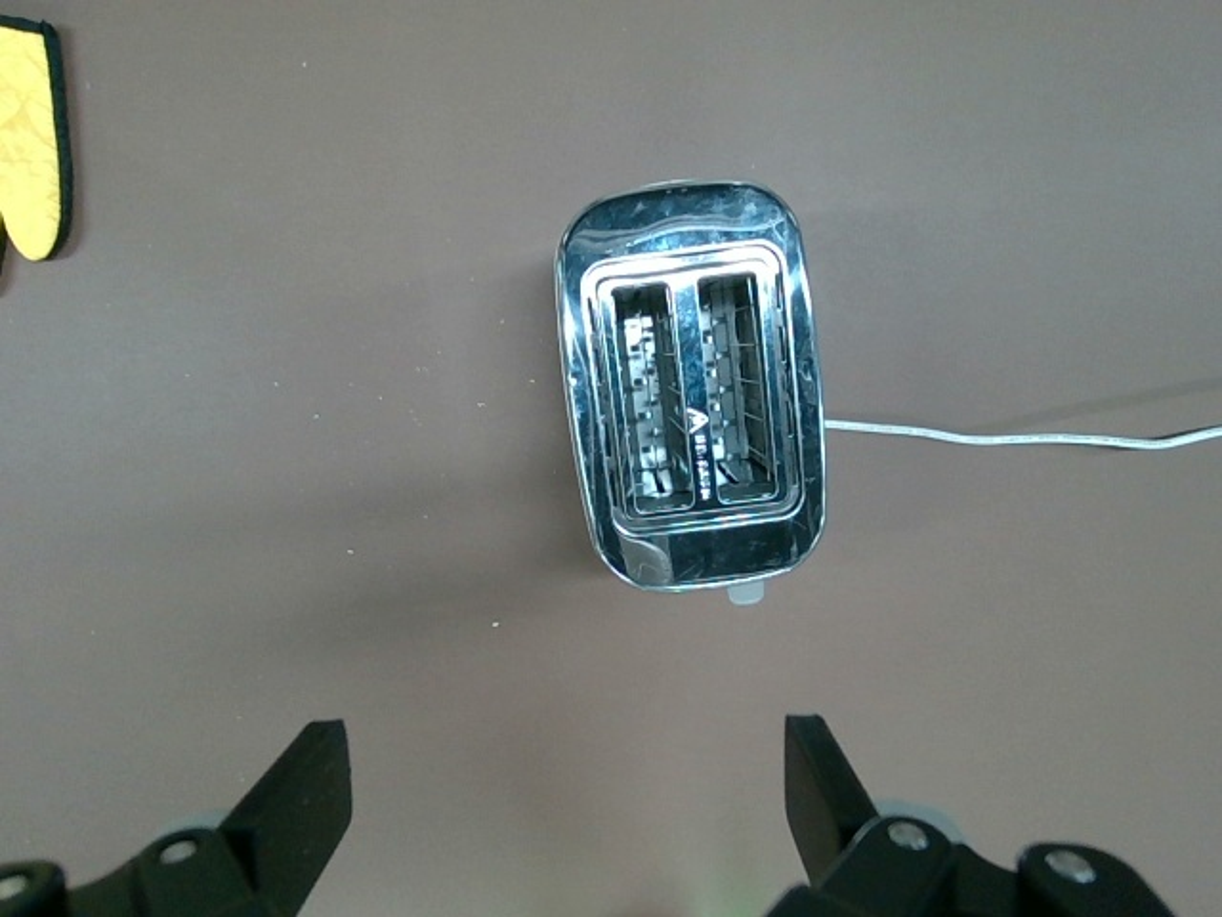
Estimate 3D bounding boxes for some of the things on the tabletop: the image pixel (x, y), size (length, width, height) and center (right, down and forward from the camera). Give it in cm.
1. silver toaster: [686, 319], [24.2, 15.0, 18.3], [5.0, -5.1, 53.4] cm

